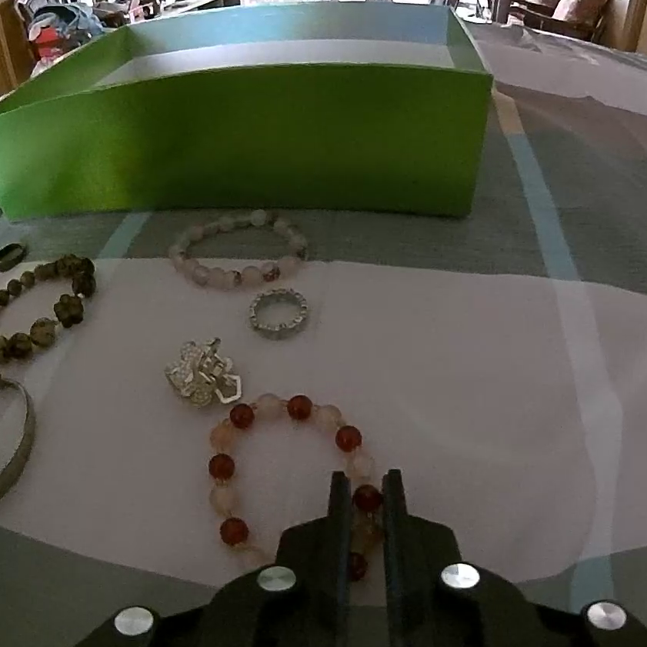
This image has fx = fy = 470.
[request] Can I get the width of the silver brooch? If something is missing from the image, reply 'null'.
[reply] 0.9 in.
